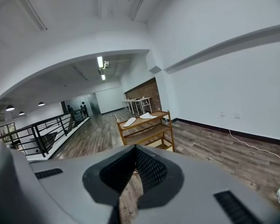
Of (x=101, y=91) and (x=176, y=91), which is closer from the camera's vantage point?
(x=176, y=91)

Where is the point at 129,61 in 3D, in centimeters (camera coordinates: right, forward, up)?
(-51.4, 374.6, 258.7)

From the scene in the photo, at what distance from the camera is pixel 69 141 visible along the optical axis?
2444 millimetres

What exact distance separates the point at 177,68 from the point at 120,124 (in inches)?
70.95

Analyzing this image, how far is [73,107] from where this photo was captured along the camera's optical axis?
5.212 m

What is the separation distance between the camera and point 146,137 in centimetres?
104.0

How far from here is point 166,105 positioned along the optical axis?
231.0cm

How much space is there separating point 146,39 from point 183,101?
1953 millimetres

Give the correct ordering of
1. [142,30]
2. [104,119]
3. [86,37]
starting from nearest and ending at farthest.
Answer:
[86,37] → [142,30] → [104,119]

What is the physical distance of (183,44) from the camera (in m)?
1.213

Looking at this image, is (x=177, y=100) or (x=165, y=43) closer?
(x=165, y=43)

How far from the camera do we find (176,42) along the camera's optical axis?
1317 mm

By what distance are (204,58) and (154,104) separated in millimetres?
2329

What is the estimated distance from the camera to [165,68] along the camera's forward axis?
1916 millimetres

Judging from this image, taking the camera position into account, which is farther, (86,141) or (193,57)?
(86,141)

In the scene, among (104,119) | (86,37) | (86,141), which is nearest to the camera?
(86,37)

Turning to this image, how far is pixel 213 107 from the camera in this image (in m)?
1.289

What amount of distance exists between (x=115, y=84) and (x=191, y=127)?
19.326ft

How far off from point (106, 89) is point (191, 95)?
573.0cm

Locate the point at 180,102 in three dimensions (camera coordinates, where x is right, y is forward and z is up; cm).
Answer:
(106.0, 204.8, 23.2)

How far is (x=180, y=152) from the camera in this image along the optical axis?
119.1cm

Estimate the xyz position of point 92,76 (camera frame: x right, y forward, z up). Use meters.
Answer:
(-3.440, 5.212, 2.534)

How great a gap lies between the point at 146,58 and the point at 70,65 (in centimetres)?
380.3
